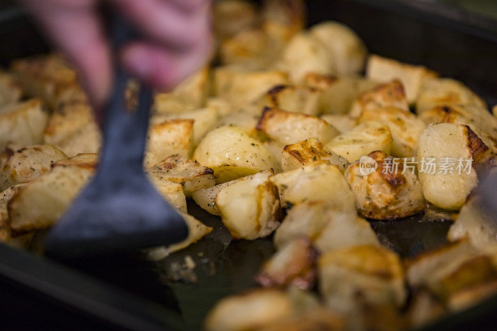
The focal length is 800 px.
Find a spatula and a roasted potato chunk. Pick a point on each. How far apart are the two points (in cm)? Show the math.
Spatula: pixel (118, 187), depth ≈ 40.5 cm
Roasted potato chunk: pixel (50, 194), depth ≈ 47.1 cm
Offset in the image plane ≈ 5.1 cm
Depth offset = 47.1 − 40.5 = 6.6 cm
Total distance = √(offset in the image plane² + depth offset²) = √(5.1² + 6.6²) = 8.3 cm
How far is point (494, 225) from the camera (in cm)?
47.4
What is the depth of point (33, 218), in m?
0.472
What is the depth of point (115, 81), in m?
0.348
